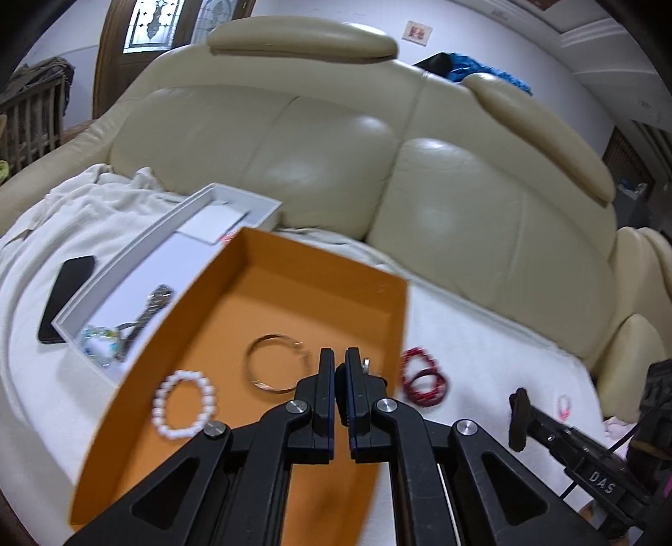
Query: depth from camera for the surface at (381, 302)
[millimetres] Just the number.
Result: 301
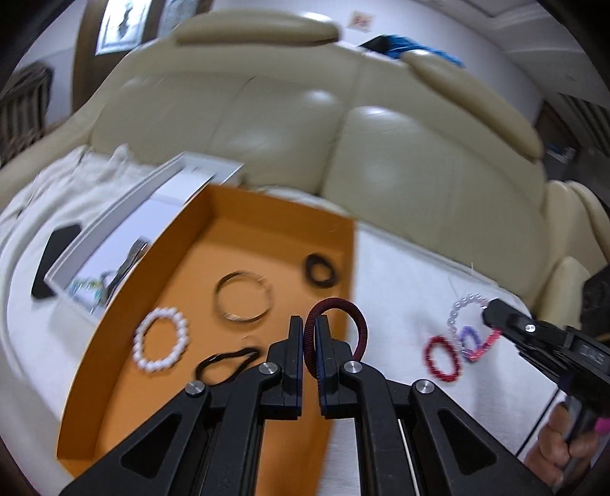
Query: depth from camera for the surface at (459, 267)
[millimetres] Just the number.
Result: 410
